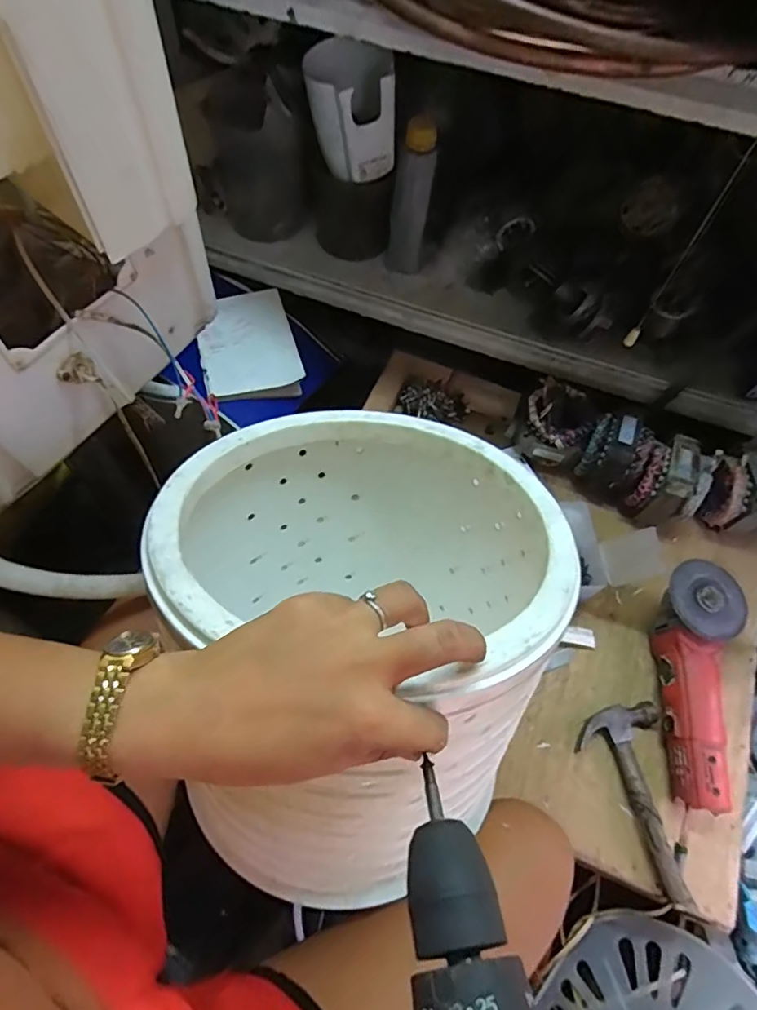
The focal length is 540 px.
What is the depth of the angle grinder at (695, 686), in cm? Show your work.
Endpoints: (705, 560), (686, 807)
Real span ≈ 30.0 cm
Span in pixels = sqrt((705 - 686)^2 + (807 - 560)^2) = 248 px
Distance from the camera = focal length * real span / span in pixels = 540 * 30.0 / 248 = 65.3 cm
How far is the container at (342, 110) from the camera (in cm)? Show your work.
Endpoints: (347, 37), (346, 182)
Real span ≈ 20.2 cm
Span in pixels = sqrt((347 - 346)^2 + (182 - 37)^2) = 145 px
Distance from the camera = focal length * real span / span in pixels = 540 * 20.2 / 145 = 75.2 cm
